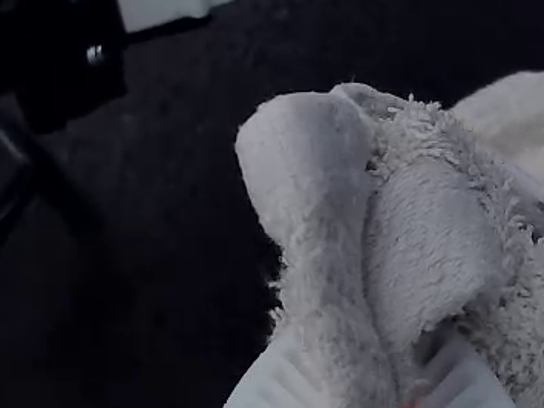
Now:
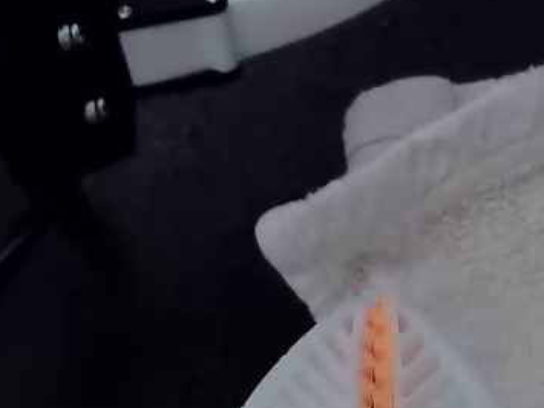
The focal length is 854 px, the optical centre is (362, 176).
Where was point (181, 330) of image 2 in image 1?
[161, 276]
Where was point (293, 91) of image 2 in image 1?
[249, 61]
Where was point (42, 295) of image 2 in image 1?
[29, 262]
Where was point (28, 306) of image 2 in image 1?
[17, 274]
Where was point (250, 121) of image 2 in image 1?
[212, 90]
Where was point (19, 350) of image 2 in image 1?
[10, 315]
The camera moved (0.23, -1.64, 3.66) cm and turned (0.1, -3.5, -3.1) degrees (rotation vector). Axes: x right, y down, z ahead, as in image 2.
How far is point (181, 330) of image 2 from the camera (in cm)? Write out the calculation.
In image 1: (161, 276)
Lens distortion: too large to triangulate
Depth by eye ~ 26.0 cm
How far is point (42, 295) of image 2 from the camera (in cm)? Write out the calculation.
In image 1: (29, 262)
Lens distortion: too large to triangulate
Depth by eye ~ 31.3 cm
